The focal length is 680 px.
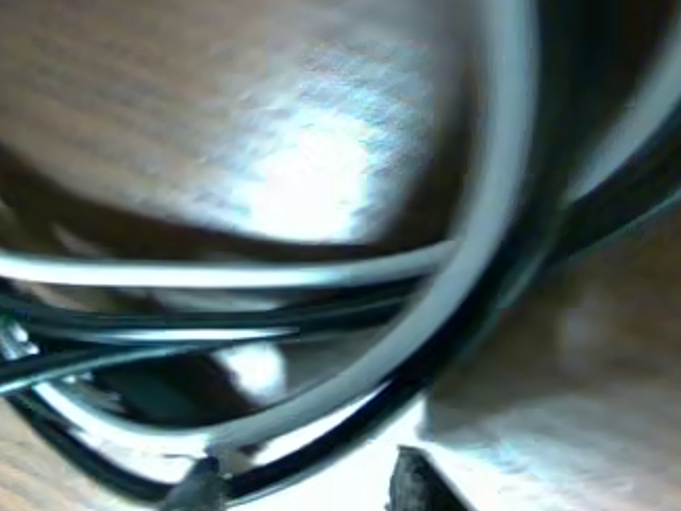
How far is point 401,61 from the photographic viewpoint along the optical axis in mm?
81

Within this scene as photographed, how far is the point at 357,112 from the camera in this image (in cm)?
8.5

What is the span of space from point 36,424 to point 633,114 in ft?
0.34

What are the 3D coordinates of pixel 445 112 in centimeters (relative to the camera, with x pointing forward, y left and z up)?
(8.2, -1.2, 1.7)

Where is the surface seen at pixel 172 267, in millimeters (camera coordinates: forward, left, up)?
(99, 25, -2)

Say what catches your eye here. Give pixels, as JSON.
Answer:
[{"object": "tangled white cable", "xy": [510, 116]}]

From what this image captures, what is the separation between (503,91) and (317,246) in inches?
1.27

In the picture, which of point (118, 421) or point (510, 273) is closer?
point (510, 273)

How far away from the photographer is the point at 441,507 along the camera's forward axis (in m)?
0.08

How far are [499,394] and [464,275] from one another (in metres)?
0.03

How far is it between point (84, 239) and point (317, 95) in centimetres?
4.6

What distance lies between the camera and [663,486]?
96 millimetres

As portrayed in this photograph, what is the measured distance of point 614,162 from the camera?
78mm

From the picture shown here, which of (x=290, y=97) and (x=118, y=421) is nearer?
(x=290, y=97)

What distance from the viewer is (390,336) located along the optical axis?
0.09m

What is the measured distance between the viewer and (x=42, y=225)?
0.350 feet

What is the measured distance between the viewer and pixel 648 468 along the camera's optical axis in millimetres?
95
